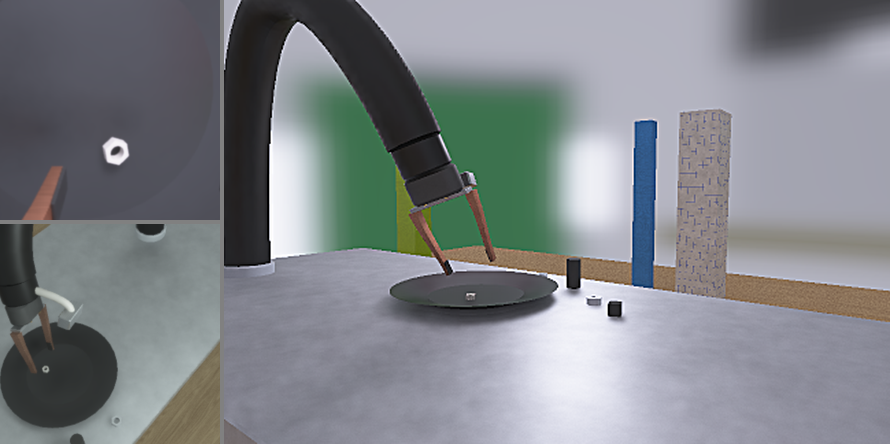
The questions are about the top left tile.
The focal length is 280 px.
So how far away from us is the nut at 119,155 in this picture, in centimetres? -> 17.0 centimetres
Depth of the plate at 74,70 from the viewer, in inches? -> 6.1 inches
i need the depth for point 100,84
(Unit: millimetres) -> 162 millimetres
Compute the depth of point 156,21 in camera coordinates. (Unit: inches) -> 6.4 inches
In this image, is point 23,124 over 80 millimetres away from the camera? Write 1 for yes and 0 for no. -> 1
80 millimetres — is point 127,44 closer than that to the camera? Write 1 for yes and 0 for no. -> 0
